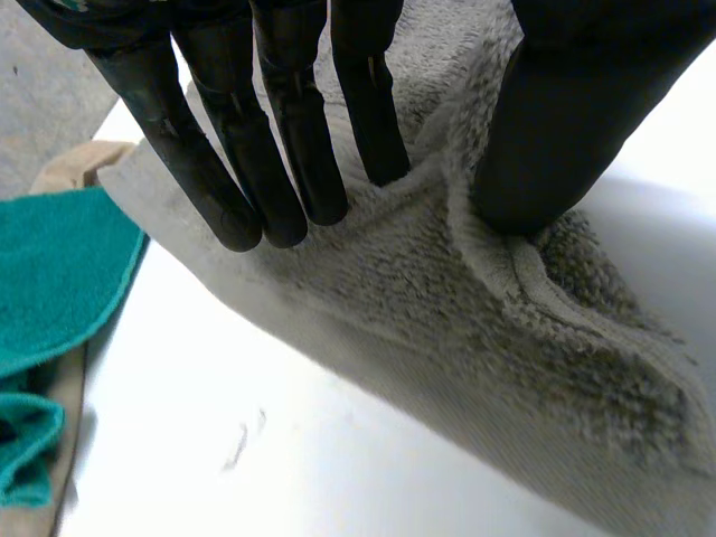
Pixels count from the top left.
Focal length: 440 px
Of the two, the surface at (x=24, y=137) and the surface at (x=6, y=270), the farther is the surface at (x=24, y=137).
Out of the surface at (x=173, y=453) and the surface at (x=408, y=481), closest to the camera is the surface at (x=408, y=481).
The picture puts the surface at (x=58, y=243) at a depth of 31.1 centimetres.
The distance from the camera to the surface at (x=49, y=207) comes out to 35.0 centimetres.
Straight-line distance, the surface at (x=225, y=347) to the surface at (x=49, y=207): 27.2 centimetres.
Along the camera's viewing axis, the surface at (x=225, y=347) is 17.9 centimetres out.
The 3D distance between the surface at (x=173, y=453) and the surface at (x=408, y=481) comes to 10.5 centimetres.
